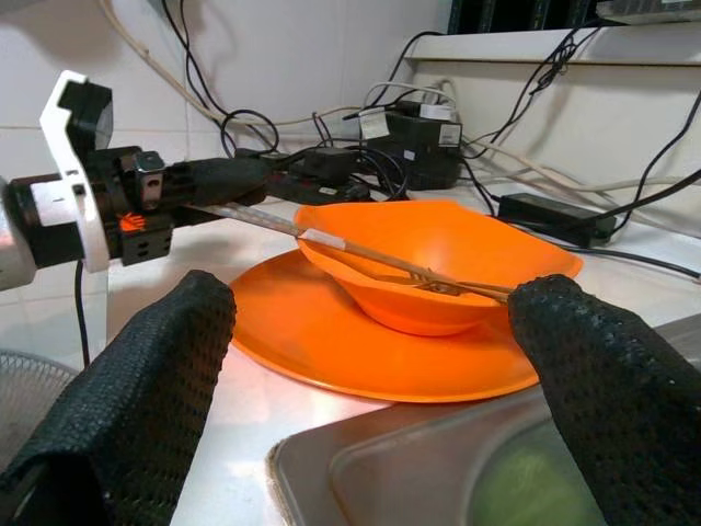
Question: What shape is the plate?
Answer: Round and flat.

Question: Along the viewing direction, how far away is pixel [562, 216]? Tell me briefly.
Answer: By my estimate, pixel [562, 216] is 53.1 centimeters from the camera.

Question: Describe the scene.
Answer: An orange bowl sits on an orange plate on a white counter, with a long thin utensil extending across it. Two dark textured gripper fingers reach in from the bottom corners, and another mechanical device is at the left. Black boxes and tangled cables lie behind, and a metal basin is in front.

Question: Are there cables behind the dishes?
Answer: Yes, there are several cables behind them.

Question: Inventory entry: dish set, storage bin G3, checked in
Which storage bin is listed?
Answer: The storage bin listed is G3.

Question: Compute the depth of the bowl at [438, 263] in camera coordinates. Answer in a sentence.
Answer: From the viewpoint of this photo, the bowl at [438, 263] is 37.9 centimeters away.

